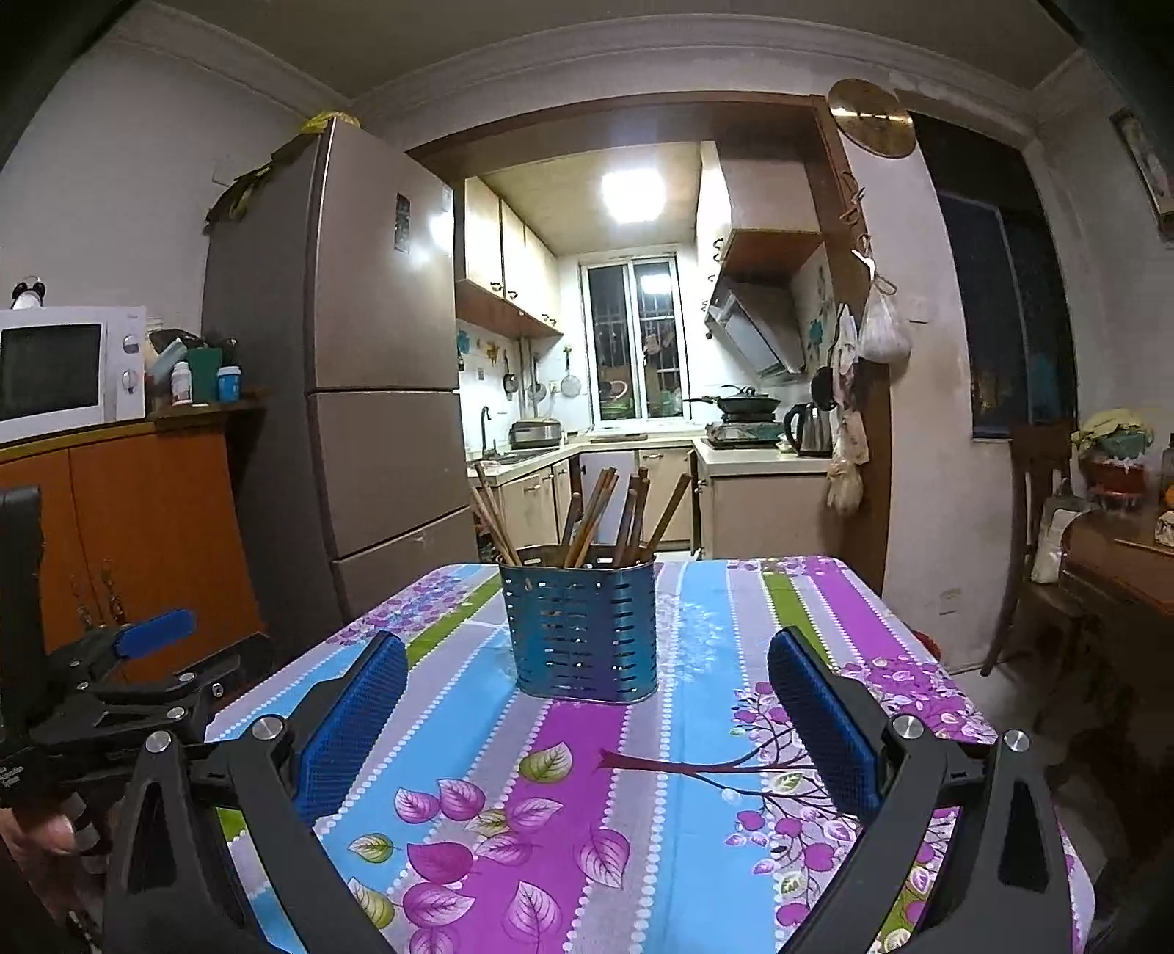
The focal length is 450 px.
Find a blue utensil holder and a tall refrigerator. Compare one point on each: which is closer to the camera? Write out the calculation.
Blue utensil holder: at (580, 627), depth: about 39.9 cm
Tall refrigerator: at (332, 276), depth: about 76.3 cm
Comparison: 39.9 < 76.3
Answer: blue utensil holder
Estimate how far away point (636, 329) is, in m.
3.418
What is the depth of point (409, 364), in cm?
104.3
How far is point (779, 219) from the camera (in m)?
1.332
